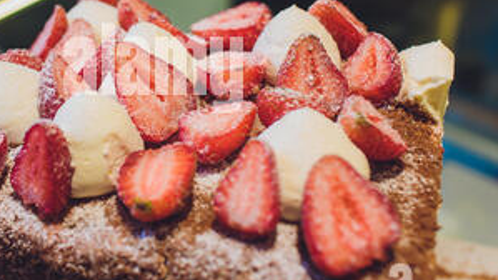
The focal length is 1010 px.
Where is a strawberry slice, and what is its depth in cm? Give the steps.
Location: (345, 219)
Opposite edges: (325, 157), (362, 267)
Apparent size = √((362 - 325)² + (267 - 157)²) = 116 px
Real size ≈ 3.2 cm
Distance from the camera = focal length × real size / apparent size = 1010 × 3.2 / 116 = 27.9 cm
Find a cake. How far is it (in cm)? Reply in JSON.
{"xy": [220, 194], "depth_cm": 28.9}
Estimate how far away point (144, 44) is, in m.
0.331
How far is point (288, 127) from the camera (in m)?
0.298
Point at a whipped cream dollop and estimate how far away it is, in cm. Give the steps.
Location: (307, 152)
Opposite edges: (282, 215), (328, 120)
Apparent size = √((328 - 282)² + (215 - 120)²) = 106 px
Real size ≈ 3.1 cm
Distance from the camera = focal length × real size / apparent size = 1010 × 3.1 / 106 = 29.5 cm
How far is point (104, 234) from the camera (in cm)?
29.7
